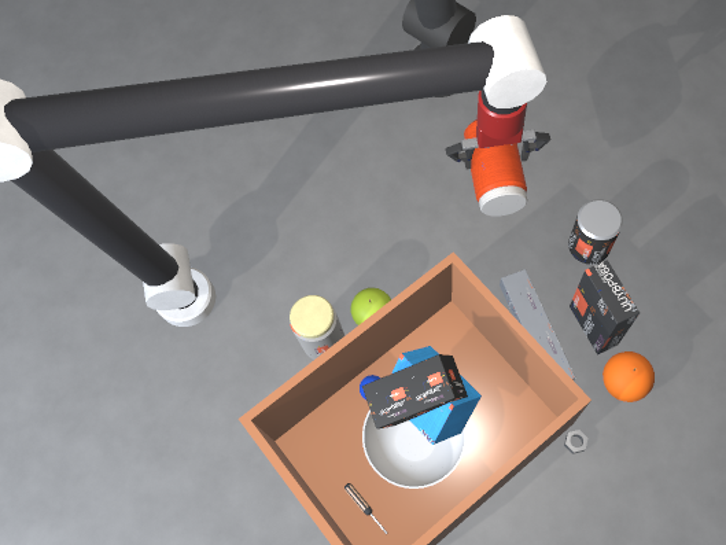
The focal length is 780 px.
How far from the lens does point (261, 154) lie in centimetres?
147.9

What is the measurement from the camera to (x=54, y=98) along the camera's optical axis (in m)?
0.859

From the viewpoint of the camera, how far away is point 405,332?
1.290 metres

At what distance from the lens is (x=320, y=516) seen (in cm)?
105.2

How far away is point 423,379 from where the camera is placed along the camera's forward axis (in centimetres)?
106.2

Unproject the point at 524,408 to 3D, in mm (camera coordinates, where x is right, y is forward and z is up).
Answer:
(264, 1244, -221)

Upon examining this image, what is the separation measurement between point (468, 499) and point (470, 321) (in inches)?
13.83

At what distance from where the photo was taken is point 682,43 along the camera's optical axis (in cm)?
148.6

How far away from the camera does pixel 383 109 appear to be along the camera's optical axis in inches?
58.76

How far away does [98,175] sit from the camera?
58.88 inches

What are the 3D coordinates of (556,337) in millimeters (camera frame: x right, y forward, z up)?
(317, 1248, -106)

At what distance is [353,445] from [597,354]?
1.408 feet

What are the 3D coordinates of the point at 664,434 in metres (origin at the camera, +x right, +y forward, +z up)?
(0.483, 1.208, -0.259)

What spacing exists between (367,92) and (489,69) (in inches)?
5.97

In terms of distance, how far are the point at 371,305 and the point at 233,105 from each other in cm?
48.5

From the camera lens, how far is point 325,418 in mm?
1272
